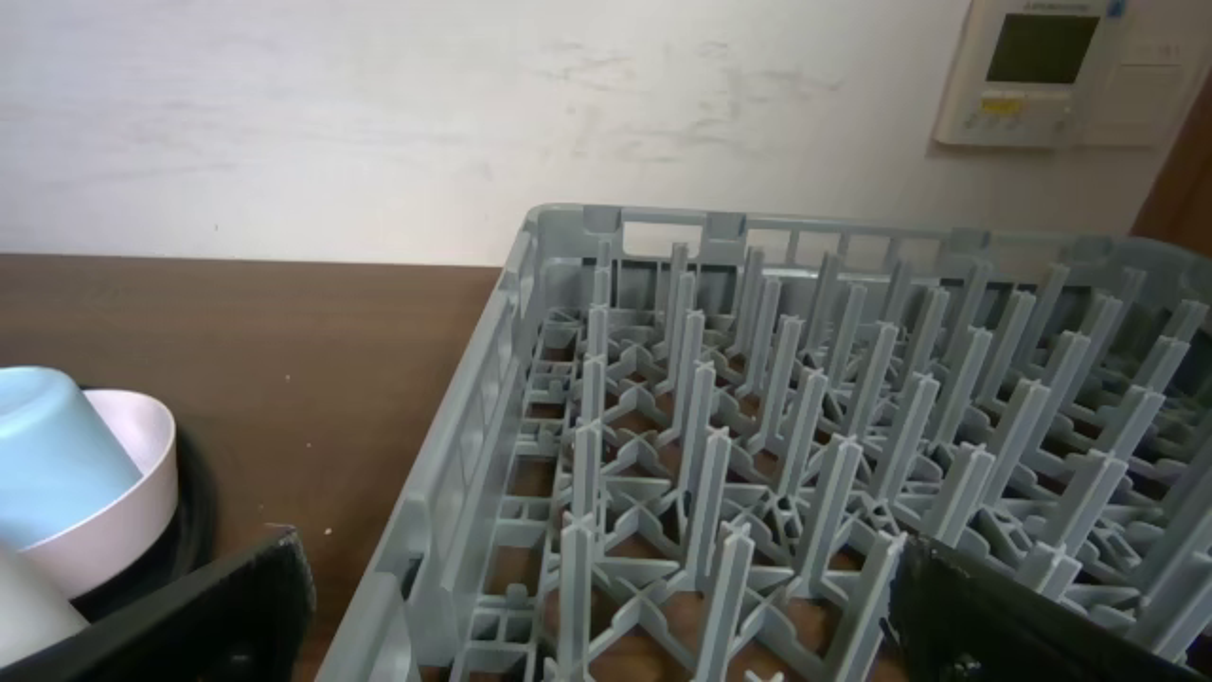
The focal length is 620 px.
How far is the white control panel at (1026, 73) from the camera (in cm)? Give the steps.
True span ≈ 14.2 cm
Opposite edges: (953, 73), (1108, 73)
Apparent span = 1108 − 953 = 155 px
Depth = focal length × true span / apparent span = 620 × 14.2 / 155 = 56.8 cm
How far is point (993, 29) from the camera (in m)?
0.524
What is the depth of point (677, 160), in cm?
57.8
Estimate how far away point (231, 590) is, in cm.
7.5
